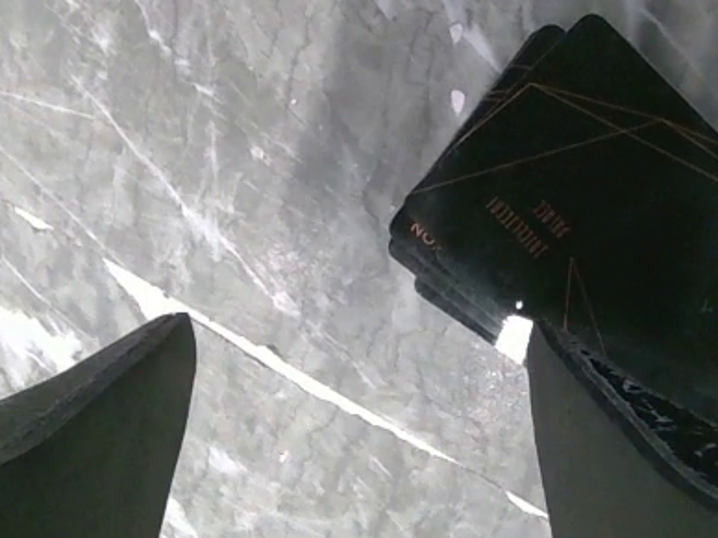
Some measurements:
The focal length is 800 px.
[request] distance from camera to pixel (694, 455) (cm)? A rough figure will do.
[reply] Maybe 8 cm.
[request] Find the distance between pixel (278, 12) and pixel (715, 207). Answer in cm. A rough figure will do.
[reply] About 10 cm, straight-line.
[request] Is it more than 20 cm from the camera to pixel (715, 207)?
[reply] Nope
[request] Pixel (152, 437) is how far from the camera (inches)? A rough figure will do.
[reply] I'd say 5 in.
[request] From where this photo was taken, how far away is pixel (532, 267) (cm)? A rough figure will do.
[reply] 16 cm or so.
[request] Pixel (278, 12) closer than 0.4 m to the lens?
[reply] Yep
